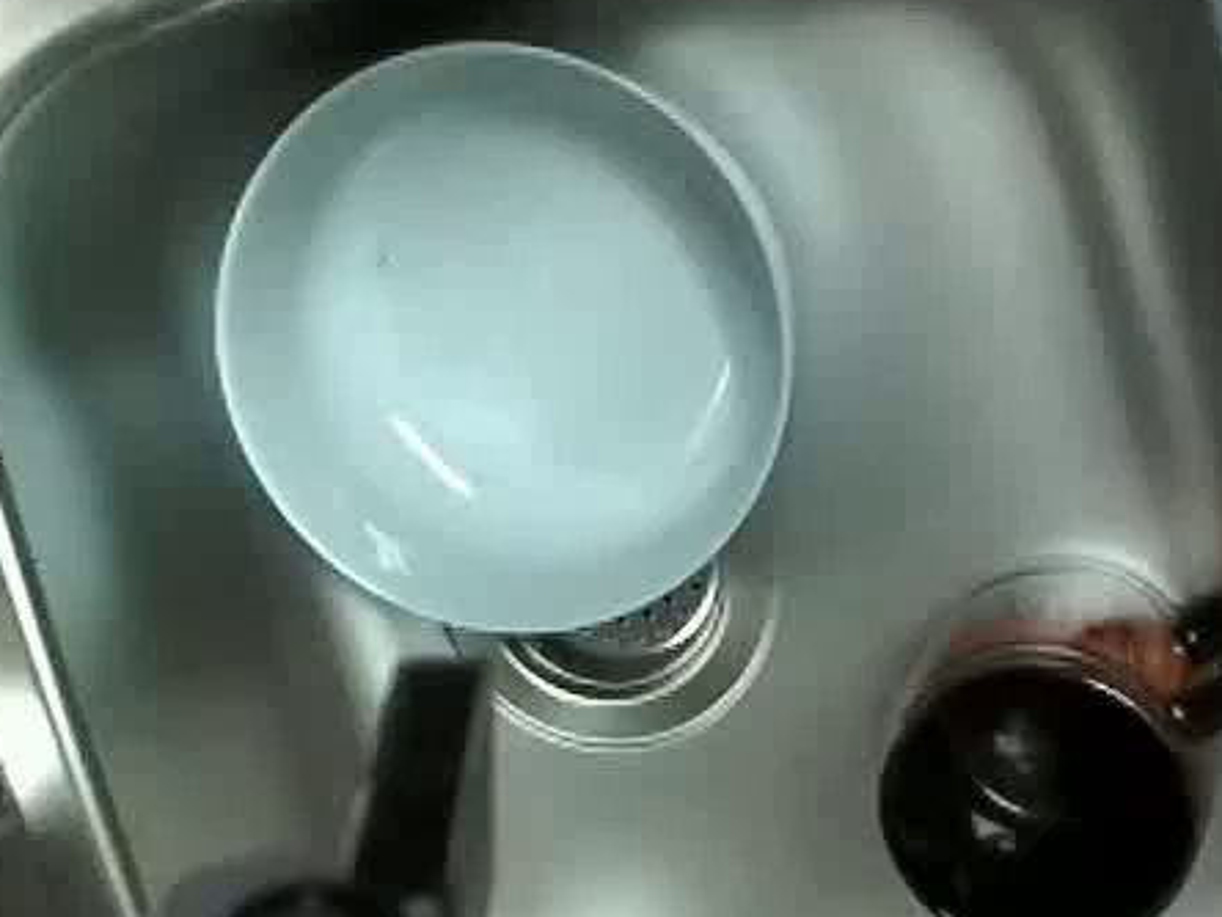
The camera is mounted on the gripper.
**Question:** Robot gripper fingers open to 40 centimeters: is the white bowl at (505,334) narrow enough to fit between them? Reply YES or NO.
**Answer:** YES.

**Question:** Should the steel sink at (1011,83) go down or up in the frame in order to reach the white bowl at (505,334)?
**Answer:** down

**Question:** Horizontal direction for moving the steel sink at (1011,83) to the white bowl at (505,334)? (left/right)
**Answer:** left

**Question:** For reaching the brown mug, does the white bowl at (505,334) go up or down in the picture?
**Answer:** down

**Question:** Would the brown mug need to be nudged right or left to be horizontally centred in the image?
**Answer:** left

